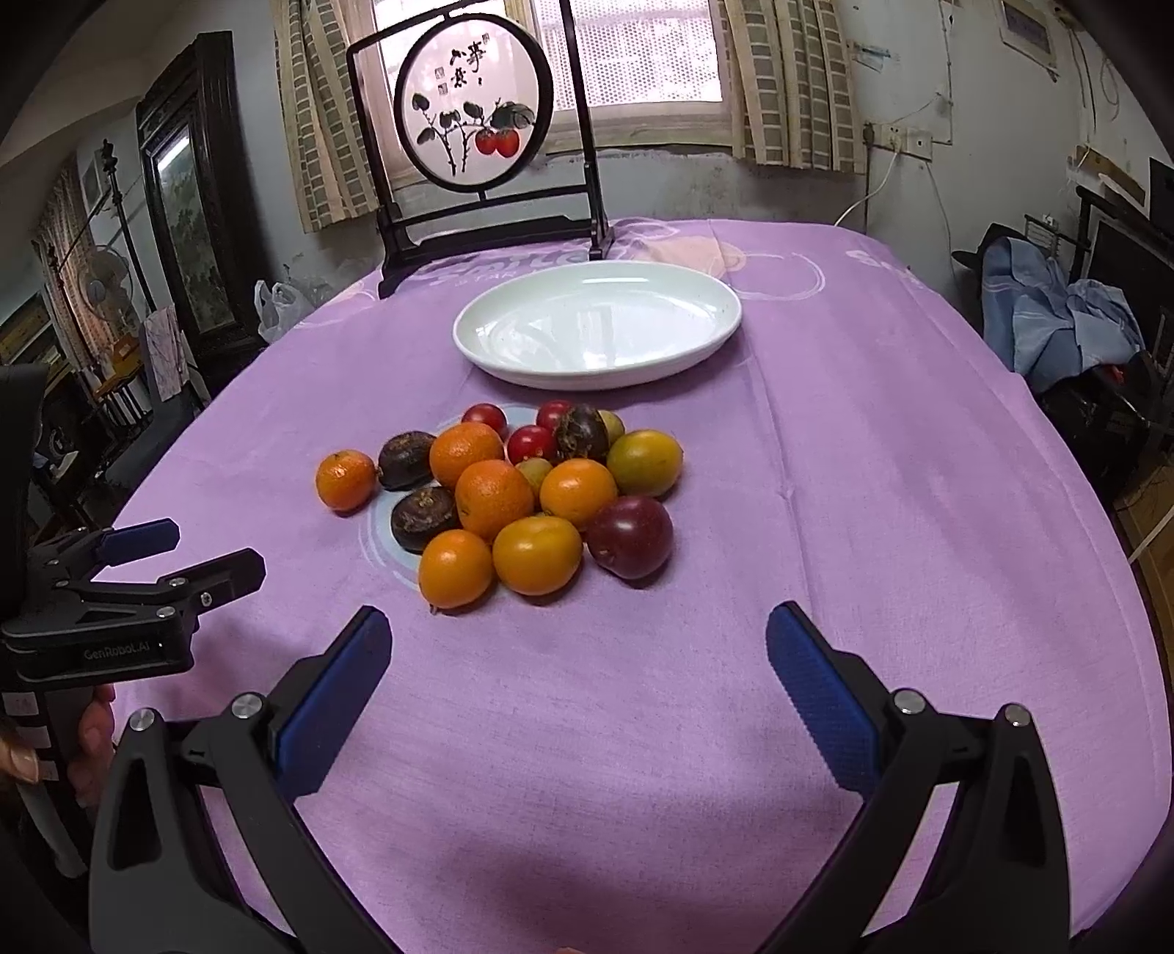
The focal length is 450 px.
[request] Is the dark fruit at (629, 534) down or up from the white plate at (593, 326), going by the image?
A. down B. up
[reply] A
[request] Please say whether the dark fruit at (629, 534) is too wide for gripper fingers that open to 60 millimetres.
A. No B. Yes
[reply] A
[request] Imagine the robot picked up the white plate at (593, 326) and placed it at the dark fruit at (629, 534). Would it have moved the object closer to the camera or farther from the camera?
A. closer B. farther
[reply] A
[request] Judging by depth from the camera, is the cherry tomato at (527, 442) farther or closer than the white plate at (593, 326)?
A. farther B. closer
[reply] B
